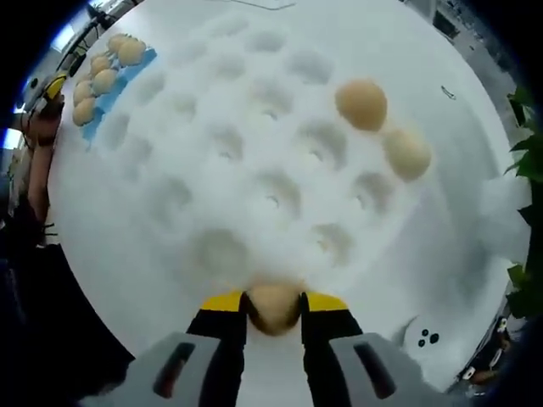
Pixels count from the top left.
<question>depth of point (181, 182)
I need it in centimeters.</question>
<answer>11.8 centimeters</answer>
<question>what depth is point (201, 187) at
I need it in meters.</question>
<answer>0.118 meters</answer>
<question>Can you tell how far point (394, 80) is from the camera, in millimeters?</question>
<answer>138 millimeters</answer>
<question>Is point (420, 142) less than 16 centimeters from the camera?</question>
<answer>yep</answer>
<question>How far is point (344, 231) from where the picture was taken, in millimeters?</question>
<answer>119 millimeters</answer>
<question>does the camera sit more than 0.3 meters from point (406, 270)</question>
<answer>nope</answer>
